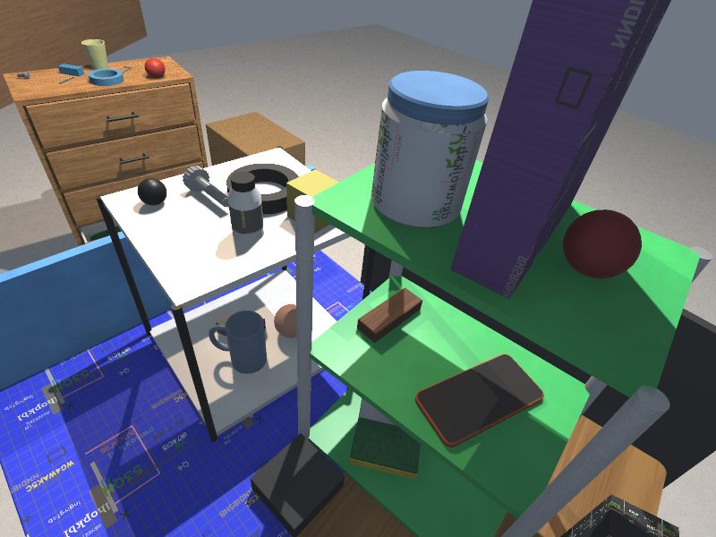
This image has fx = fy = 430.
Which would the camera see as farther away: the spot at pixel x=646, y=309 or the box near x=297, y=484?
box near x=297, y=484

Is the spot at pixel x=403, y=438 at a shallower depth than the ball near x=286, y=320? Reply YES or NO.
YES

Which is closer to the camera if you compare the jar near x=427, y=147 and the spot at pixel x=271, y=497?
jar near x=427, y=147

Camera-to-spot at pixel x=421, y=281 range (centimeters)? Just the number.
122.5

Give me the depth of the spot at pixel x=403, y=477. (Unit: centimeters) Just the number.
68.8

